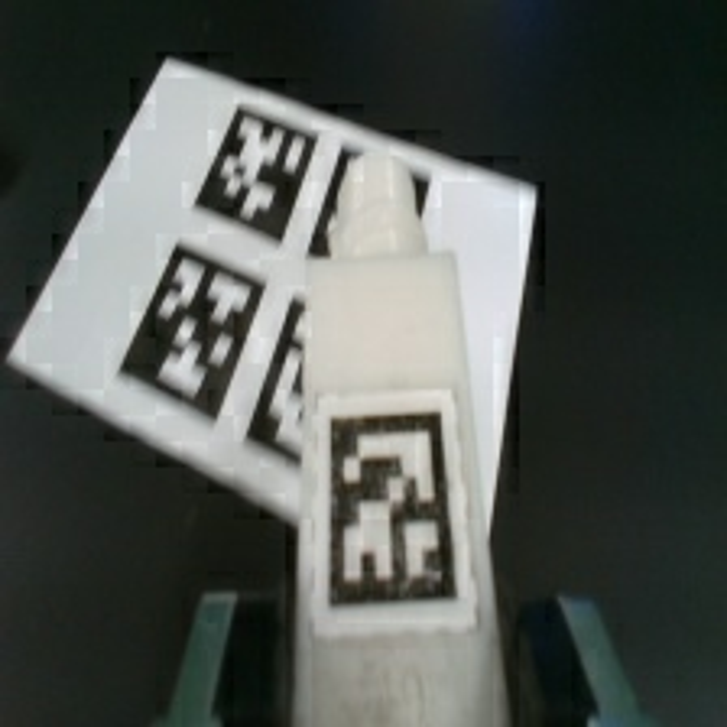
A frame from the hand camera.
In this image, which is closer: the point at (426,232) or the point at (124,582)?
point at (124,582)
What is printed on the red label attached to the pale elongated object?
The label is white, with a black-and-white marker pattern.
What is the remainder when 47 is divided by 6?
5
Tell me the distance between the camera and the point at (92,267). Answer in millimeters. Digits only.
239
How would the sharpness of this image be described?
Somewhat blurry, with low detail.
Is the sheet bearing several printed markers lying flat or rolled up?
Lying flat.
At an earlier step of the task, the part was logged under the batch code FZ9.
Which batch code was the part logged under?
FZ9
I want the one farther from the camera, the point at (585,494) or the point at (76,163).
point at (76,163)
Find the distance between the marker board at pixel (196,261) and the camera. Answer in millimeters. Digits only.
238
